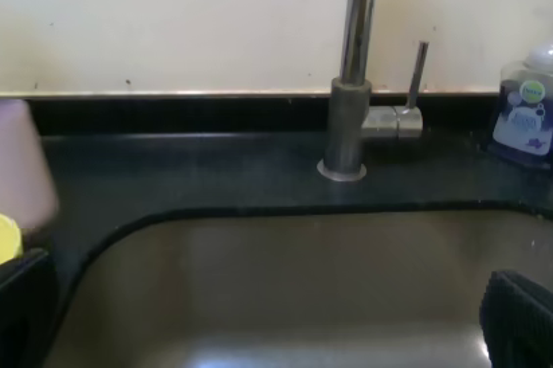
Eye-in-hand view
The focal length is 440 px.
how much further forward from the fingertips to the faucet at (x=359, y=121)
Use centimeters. 26.3
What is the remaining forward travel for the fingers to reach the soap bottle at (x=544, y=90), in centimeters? 31.1
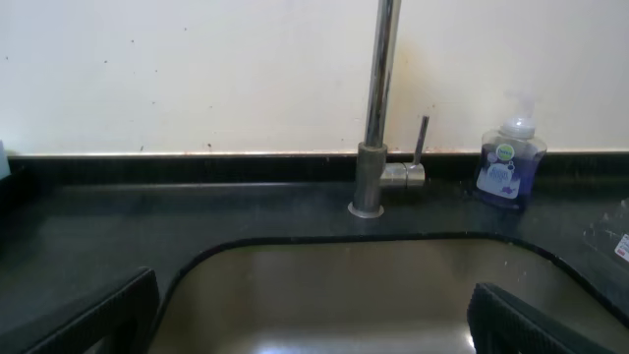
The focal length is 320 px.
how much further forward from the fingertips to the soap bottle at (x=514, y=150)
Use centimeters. 31.2
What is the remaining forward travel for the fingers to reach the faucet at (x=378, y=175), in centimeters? 26.3
